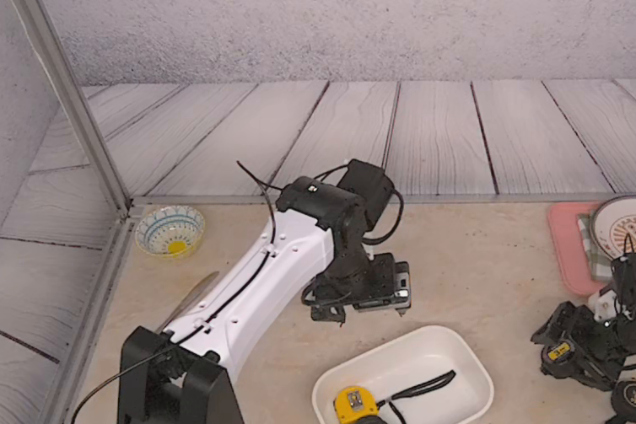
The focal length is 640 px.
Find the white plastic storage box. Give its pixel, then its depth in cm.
(431, 381), 97.8 cm
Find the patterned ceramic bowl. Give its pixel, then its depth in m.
(163, 231), 1.163 m
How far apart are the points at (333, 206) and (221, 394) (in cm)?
21.8
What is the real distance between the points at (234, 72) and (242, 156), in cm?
18.5
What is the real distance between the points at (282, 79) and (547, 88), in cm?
45.6
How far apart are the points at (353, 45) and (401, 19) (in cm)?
9.0
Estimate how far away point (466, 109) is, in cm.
112.5
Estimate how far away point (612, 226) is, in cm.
117.0
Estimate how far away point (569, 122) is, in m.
1.16
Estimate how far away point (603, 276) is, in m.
1.10
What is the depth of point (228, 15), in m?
0.99
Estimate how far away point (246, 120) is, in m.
1.14
